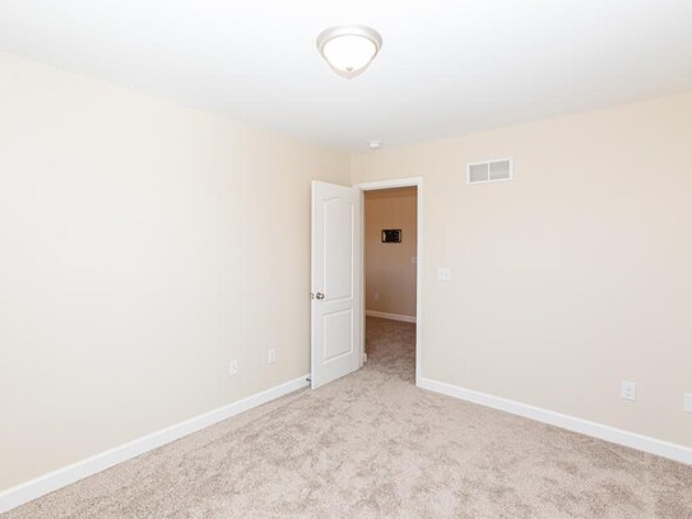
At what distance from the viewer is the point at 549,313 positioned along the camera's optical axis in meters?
2.99

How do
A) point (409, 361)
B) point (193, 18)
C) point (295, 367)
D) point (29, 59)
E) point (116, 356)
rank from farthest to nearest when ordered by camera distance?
point (409, 361) → point (295, 367) → point (116, 356) → point (29, 59) → point (193, 18)

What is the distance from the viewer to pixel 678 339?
2.49 metres

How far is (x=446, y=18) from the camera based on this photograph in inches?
65.0

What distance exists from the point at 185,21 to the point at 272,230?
1.88 m

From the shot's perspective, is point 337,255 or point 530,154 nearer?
point 530,154

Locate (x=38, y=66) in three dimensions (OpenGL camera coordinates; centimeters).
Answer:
(-166, 104, -203)

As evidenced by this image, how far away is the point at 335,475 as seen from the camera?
7.46 feet

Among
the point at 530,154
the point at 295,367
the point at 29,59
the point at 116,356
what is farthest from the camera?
the point at 295,367

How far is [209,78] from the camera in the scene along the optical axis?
7.37 feet

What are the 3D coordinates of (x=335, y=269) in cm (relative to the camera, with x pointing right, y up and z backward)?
(-10, -10, -382)

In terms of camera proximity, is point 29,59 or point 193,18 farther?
point 29,59

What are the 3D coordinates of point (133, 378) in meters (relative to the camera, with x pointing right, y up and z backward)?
(-1.40, -0.78, -2.47)

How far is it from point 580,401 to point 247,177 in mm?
3099

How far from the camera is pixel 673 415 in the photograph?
252 cm

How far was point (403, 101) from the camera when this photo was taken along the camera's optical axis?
258 cm

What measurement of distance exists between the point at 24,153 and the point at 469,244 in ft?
10.4

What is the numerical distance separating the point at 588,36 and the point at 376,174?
2.35 metres

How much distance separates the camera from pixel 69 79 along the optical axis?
2139 mm

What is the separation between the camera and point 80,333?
2219 mm

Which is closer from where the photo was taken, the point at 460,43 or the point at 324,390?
the point at 460,43

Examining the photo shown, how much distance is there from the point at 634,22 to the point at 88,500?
139 inches

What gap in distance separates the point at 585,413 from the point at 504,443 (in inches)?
27.6
